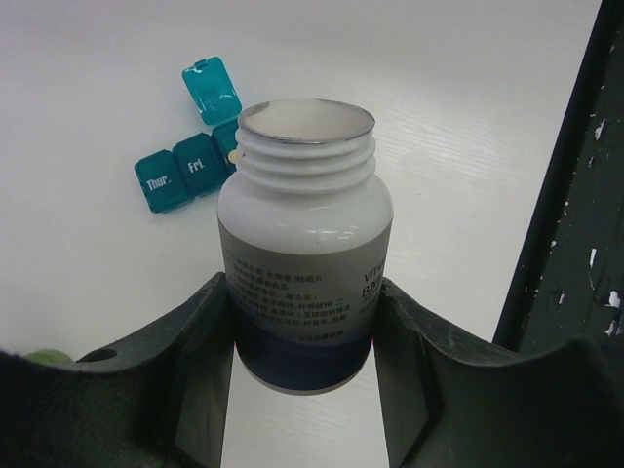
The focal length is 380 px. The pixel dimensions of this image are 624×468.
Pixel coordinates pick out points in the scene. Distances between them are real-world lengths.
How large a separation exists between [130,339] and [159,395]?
0.81 inches

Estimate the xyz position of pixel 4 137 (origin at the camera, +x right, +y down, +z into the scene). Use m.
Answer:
(-0.232, -0.074, 0.285)

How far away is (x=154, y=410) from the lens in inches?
2.63

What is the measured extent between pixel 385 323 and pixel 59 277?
0.266m

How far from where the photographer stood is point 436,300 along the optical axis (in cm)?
27.6

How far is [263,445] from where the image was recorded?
274 mm

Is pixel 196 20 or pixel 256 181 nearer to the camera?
pixel 256 181

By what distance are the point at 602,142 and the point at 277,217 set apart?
0.971 ft

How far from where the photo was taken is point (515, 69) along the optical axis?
0.283 meters

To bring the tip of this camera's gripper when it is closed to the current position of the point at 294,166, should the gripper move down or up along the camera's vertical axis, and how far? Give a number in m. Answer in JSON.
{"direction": "up", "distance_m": 0.034}

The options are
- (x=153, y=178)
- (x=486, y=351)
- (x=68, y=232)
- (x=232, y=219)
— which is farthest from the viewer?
(x=68, y=232)

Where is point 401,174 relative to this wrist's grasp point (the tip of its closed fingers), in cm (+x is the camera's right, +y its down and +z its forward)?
(6.8, -6.4, 13.2)

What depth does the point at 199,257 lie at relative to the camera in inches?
11.02

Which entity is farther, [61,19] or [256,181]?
[61,19]

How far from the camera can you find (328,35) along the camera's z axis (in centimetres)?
28.6

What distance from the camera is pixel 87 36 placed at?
28.7 centimetres

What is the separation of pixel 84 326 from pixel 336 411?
0.639 ft

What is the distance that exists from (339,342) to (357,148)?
57mm

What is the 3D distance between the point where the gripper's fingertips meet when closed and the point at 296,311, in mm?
46

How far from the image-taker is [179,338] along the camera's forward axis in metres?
0.084

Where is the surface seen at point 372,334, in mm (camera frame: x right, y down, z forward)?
(21, 34, 132)

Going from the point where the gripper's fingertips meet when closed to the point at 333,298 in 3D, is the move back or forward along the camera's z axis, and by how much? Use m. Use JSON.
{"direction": "back", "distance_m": 0.047}

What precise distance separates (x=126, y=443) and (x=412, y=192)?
0.822 feet

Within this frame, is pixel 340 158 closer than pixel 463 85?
Yes

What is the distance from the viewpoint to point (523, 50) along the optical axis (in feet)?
0.931

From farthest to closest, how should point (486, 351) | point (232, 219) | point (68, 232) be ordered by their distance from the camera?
point (68, 232)
point (232, 219)
point (486, 351)

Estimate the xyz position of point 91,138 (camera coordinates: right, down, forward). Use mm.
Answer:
(-166, -73, 284)
